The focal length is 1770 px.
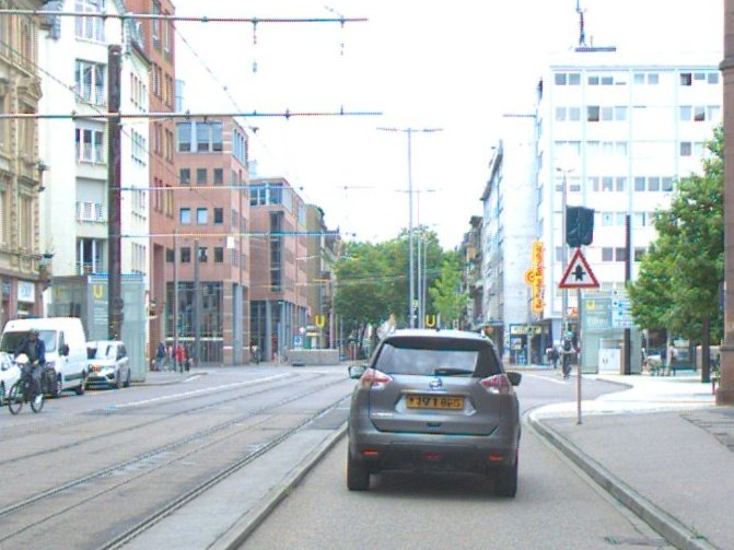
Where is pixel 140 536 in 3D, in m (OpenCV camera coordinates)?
(-1.59, 1.76, 12.52)

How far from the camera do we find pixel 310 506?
15.4 meters

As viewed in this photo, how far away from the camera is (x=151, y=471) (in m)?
18.4

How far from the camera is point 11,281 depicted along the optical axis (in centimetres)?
6977

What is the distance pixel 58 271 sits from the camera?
259 ft

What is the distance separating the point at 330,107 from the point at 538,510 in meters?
19.0

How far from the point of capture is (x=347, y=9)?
34.2m

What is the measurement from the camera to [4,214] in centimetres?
6983

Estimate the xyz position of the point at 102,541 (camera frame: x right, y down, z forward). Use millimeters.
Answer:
(-1861, 1791, 12487)

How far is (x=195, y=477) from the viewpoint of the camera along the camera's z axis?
18.0m

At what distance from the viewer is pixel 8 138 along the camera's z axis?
2761 inches

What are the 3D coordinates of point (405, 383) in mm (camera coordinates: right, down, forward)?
(385, 1036, 17639)

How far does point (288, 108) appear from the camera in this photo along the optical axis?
34.2m
